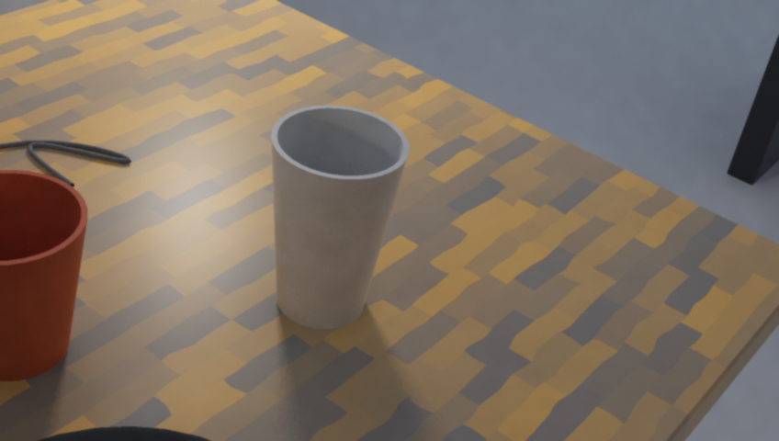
Depth estimate for the cup at [332, 209], please. Answer in meters.
Answer:
0.553 metres
Would the spot at [414, 38] be farther from the viewpoint than the spot at [417, 252]? Answer yes or no.
Answer:
yes
Check which of the spot at [288, 196] and the spot at [265, 218] is farther from the camera.
Answer:
the spot at [265, 218]
From where this photo was taken, how far away is the spot at [146, 257]? Answer in meters.
Answer:
0.642 metres
For this photo, is the spot at [155, 158] or the spot at [310, 143] closer to the camera?
Answer:
the spot at [310, 143]
